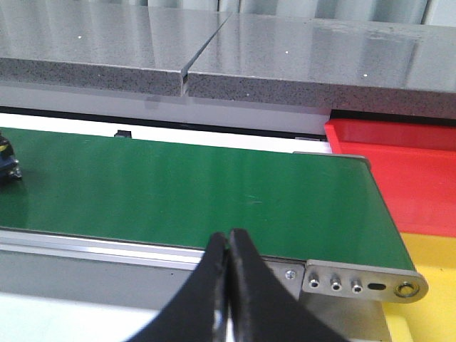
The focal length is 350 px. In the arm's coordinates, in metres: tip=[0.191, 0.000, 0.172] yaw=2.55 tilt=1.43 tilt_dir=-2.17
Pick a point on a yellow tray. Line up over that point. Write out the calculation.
Yellow tray: pixel (426, 320)
Where the gripper would land: below the picture
Offset right in the picture ≈ 0.159 m
Offset up in the picture ≈ 0.100 m
Picture right, in the arm's axes = (cos(yaw), sin(yaw)) = (cos(2.55), sin(2.55)) = (-0.830, 0.558)
Picture up, in the arm's axes = (-sin(yaw), cos(yaw)) = (-0.558, -0.830)
Move = offset right × picture right + offset up × picture up = 0.159 × (-0.830, 0.558) + 0.100 × (-0.558, -0.830) = (-0.188, 0.006) m
Target = tip + move = (0.191, 0.000) + (-0.188, 0.006) = (0.003, 0.006) m
Distance to move = √((-0.188)² + 0.006²) = 0.188 m
Lined up before moving (within 0.02 m)? 0.188 ≥ 0.02, so no
